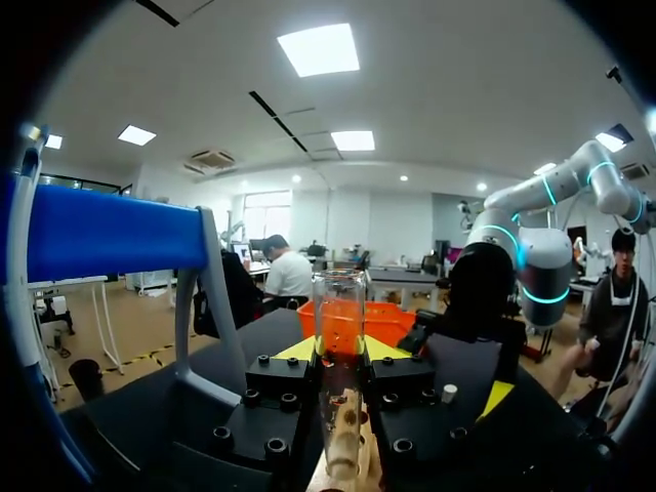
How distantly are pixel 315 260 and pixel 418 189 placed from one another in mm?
3343

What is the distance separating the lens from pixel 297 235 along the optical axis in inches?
210.68

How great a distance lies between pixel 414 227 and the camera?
501.2cm

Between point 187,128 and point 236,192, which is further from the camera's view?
point 236,192

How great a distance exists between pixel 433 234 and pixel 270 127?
4251 mm

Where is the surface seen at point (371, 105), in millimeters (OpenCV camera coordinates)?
(373, -1736, 2035)

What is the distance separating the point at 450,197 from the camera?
4.881 m

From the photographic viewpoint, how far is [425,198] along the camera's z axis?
4.961 meters

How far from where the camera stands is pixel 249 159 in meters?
3.595

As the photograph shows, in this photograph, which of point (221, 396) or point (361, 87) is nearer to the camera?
point (221, 396)

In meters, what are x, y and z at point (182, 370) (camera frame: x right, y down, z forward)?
(-0.251, 0.183, 0.247)

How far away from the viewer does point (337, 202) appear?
521.1 cm

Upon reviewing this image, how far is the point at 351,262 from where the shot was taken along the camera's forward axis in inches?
159.54

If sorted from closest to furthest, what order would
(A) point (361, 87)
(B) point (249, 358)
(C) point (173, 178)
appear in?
(B) point (249, 358)
(A) point (361, 87)
(C) point (173, 178)

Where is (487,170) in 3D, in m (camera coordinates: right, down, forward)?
(2.835, -1.645, 3.216)

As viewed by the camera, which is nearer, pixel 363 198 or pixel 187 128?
pixel 187 128

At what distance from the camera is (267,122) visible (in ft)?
7.848

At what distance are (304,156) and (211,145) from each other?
1680mm

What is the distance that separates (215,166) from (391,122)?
11.256 feet

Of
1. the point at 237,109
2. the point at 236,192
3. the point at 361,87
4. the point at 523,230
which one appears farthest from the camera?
the point at 236,192

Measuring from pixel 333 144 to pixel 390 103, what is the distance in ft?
4.328

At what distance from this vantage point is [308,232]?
5.314 metres

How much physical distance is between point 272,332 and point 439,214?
17.413 feet
